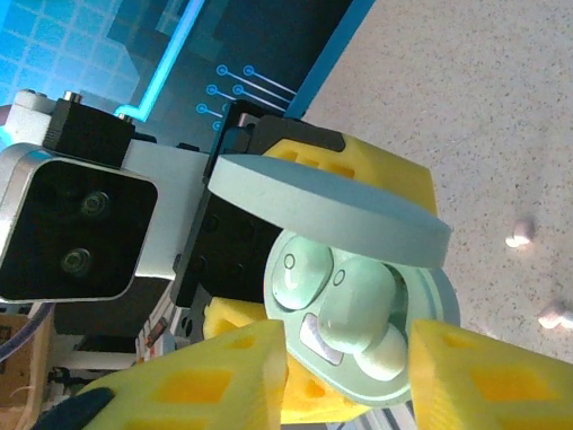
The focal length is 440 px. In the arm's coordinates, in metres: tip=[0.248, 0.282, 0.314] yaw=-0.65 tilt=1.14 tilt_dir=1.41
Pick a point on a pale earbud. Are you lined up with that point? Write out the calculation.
Pale earbud: pixel (356, 305)
Going straight down, the gripper lands at: (363, 343)
Gap right in the picture ≈ 0.000 m
Gap up in the picture ≈ 0.007 m
Picture right, in the arm's axes = (cos(yaw), sin(yaw)) = (cos(-0.65), sin(-0.65)) = (0.796, -0.605)
Picture up, in the arm's axes = (-sin(yaw), cos(yaw)) = (0.605, 0.796)
Move = gap right × picture right + gap up × picture up = 0.000 × (0.796, -0.605) + 0.007 × (0.605, 0.796) = (0.004, 0.006) m
New position = tip + move = (0.248, 0.282) + (0.004, 0.006) = (0.252, 0.288) m
Distance to move = √(0.004² + 0.006²) = 0.007 m
Lined up (within 0.02 m)? 0.007 < 0.02, so yes
